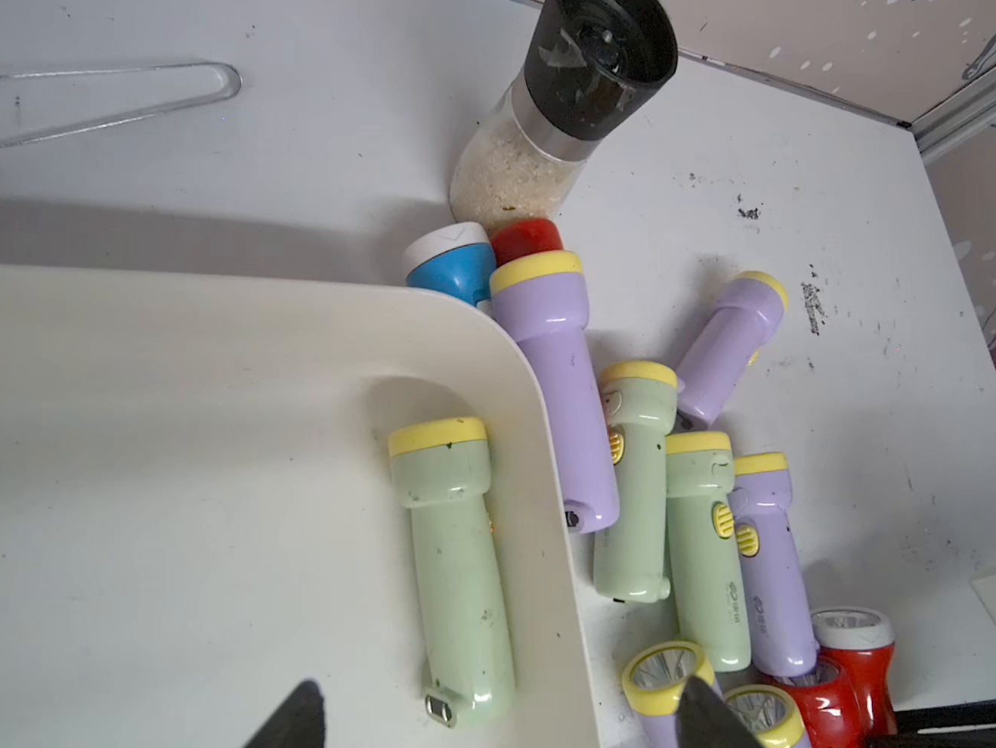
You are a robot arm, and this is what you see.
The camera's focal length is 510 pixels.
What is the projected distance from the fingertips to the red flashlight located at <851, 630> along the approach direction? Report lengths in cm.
About 15.3 centimeters along the axis.
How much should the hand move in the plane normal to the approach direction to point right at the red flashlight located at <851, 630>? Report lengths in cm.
Move the gripper 21.1 centimeters right and 15.8 centimeters down.
